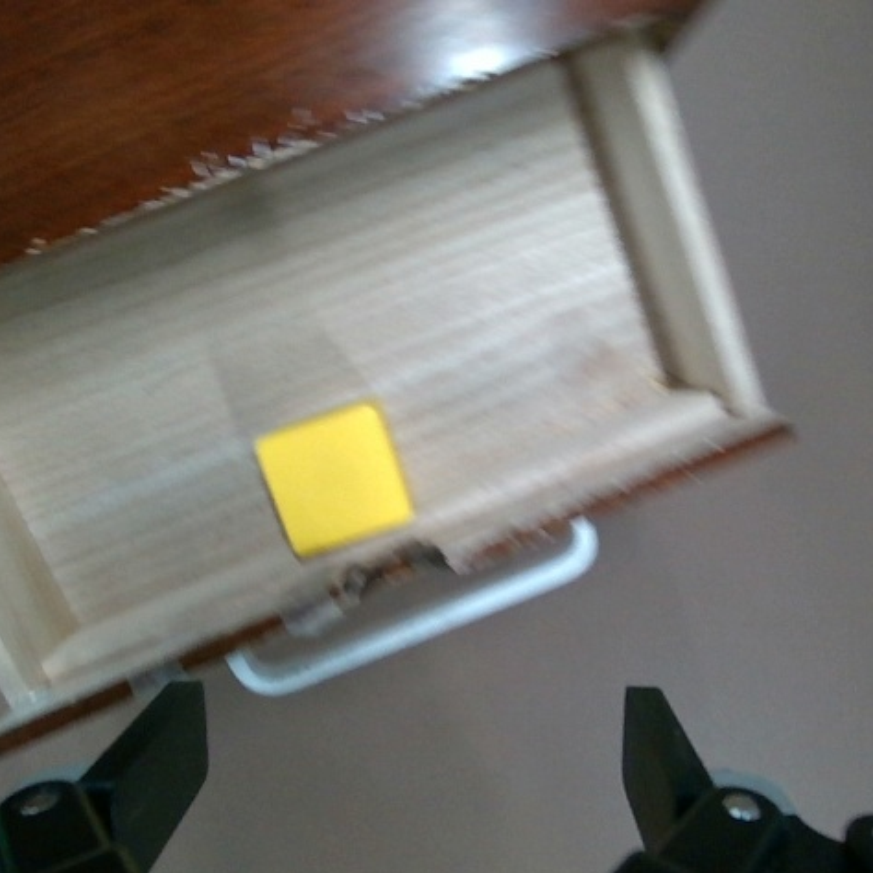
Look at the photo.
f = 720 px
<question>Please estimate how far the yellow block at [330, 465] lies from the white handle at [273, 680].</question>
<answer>9.7 cm.</answer>
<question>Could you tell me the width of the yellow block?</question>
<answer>5.2 cm.</answer>
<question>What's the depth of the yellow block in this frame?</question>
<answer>28.4 cm.</answer>
